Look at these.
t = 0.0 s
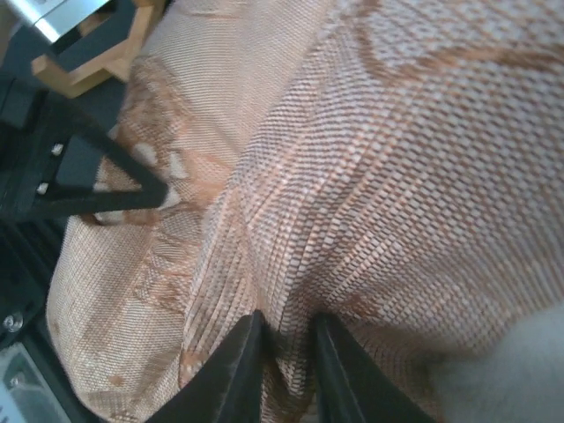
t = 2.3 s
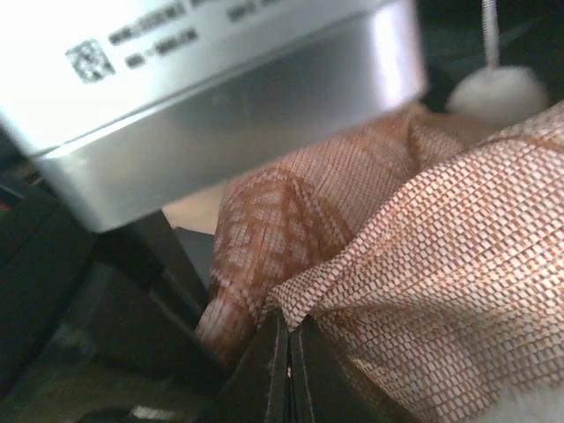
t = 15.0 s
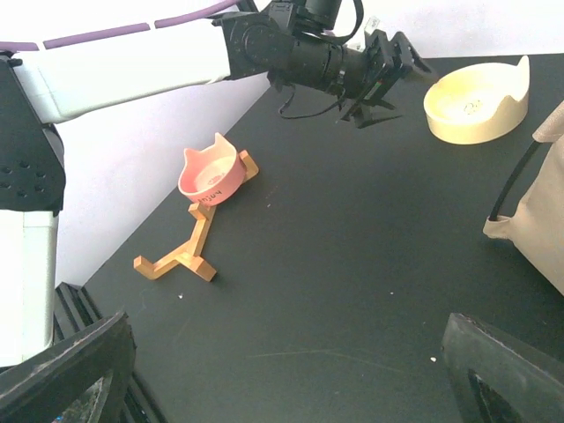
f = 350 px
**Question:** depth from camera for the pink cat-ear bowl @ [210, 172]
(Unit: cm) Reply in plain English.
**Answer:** 67.1 cm or so.

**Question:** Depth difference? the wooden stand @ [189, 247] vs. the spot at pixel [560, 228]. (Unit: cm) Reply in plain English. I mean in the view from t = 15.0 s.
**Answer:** My estimate is 30.1 cm.

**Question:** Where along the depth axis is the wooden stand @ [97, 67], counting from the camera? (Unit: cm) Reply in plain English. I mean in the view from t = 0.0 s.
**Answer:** That's 36.8 cm.

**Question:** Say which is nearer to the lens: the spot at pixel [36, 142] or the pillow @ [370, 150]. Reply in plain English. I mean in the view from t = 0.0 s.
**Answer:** Going with the pillow @ [370, 150].

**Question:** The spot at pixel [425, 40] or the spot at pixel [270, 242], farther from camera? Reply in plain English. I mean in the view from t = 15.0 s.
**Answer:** The spot at pixel [425, 40].

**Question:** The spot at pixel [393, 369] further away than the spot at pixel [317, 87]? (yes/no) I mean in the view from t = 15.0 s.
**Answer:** No

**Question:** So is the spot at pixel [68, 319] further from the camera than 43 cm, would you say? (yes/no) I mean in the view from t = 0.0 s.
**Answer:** No

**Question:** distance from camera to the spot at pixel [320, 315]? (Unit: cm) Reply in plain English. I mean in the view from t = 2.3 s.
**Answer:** About 9.4 cm.

